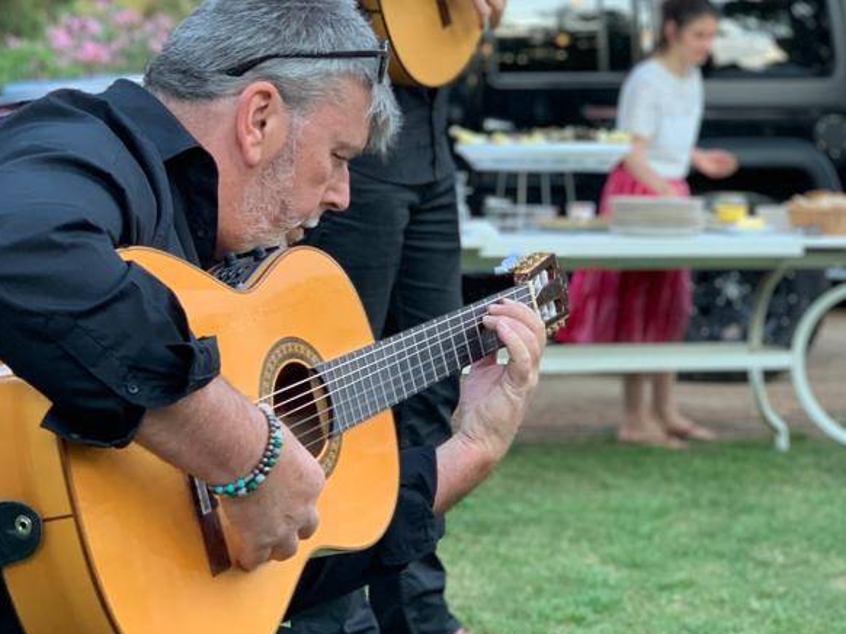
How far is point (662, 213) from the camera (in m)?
5.969
